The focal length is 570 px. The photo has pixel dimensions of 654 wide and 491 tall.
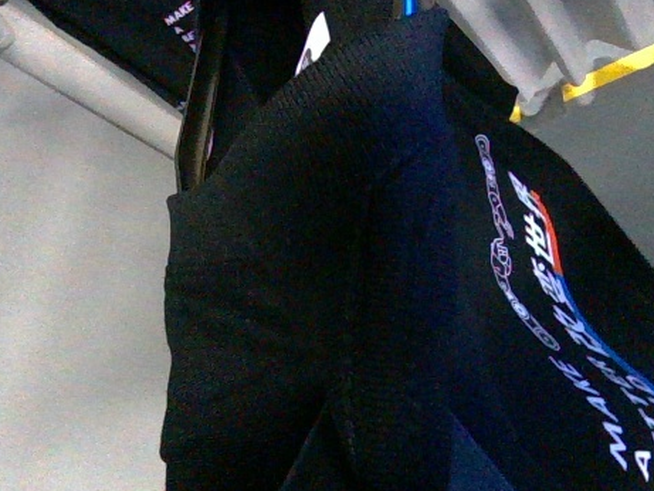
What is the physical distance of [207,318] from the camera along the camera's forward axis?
0.133m

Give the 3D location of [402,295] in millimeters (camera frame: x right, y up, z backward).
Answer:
(9, -6, -71)

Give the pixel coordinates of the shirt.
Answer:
(329,331)

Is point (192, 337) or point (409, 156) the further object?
point (192, 337)

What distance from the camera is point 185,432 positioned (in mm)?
126

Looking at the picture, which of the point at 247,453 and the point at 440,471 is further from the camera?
the point at 247,453

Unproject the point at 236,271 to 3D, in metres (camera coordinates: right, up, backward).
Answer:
(-0.020, -0.006, -0.124)

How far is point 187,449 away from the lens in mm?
124

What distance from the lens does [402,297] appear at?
0.071m

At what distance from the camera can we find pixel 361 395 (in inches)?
2.77

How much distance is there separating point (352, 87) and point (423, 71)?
0.010m

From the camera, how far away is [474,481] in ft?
0.214

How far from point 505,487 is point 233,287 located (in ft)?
0.248

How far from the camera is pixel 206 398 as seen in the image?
0.126 m

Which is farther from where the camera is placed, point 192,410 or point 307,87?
point 192,410

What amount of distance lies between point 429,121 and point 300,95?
1.9 cm

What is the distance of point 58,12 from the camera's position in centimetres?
77.2
